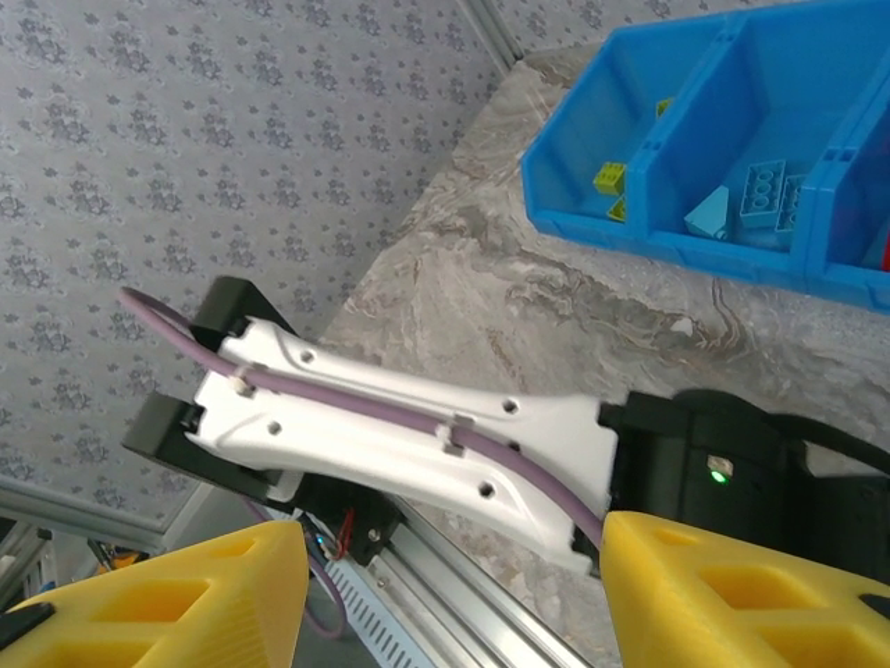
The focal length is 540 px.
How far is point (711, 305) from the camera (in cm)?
50.6
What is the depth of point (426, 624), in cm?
50.9
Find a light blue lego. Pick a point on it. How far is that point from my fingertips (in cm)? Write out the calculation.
Where the fingertips would meet: at (453, 540), depth ≈ 9.3 cm
Light blue lego: at (709, 219), depth ≈ 51.2 cm
Ahead = object depth − fingertip depth = 51.2 − 9.3 = 41.9 cm
Right of the fingertips ≈ 24.8 cm
Down from the fingertips ≈ -14.5 cm
Distance = √(ahead² + right² + down²) = √(41.9² + 24.8² + (-14.5)²) = 50.8 cm
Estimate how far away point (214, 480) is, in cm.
26.4
